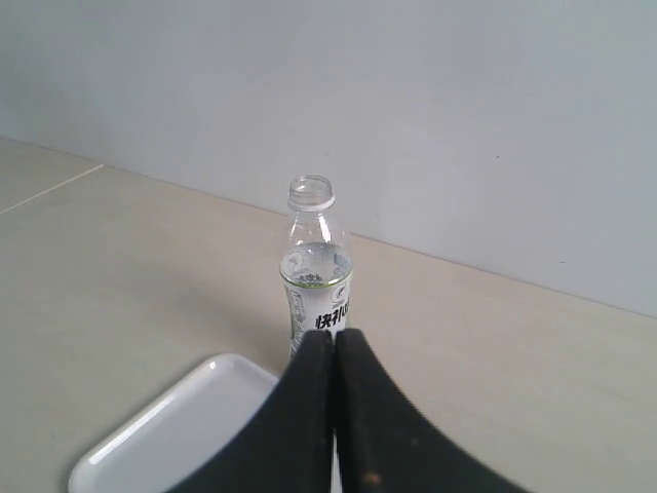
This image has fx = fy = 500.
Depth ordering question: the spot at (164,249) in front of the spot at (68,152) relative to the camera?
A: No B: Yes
B
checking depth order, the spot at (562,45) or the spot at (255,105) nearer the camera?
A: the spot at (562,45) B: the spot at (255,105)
A
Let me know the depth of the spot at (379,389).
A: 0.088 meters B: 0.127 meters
A
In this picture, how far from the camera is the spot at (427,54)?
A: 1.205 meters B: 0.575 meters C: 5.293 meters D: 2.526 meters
B
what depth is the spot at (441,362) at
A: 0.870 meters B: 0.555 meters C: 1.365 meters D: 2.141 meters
B
